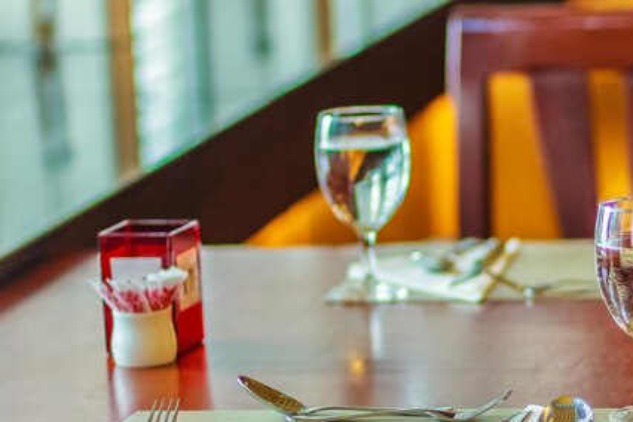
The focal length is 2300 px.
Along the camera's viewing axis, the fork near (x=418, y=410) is 1.61 m out.
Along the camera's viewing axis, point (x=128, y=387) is 1.76 m out.
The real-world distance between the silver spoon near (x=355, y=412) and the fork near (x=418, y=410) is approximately 0.05 m.
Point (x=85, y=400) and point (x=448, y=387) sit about 0.27 m from each other.
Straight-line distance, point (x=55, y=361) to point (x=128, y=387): 0.12 m.
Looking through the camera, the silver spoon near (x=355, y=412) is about 1.64 m away.
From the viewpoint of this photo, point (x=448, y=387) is 1.71 m away.
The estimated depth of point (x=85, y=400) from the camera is 1.73 m.
